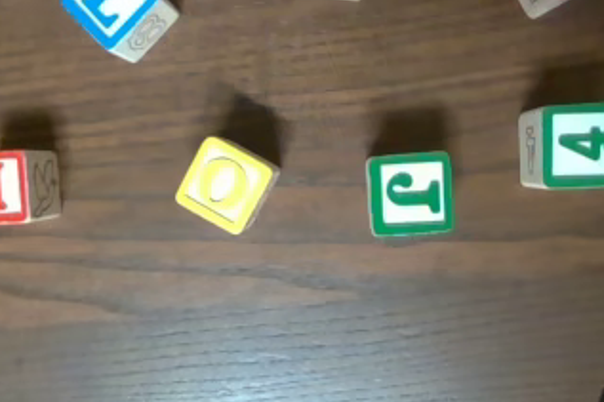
Suppose the yellow-faced cube at 229,180 and the green-faced cube at 572,134 swapped spots. In the image, which side of the green-faced cube at 572,134 would the yellow-faced cube at 229,180 then be on: right or left? -> Right
Which direction should the green-faced cube at 572,134 be nudged, right or left, to bring it sideways toward the yellow-faced cube at 229,180 in the picture? -> Left
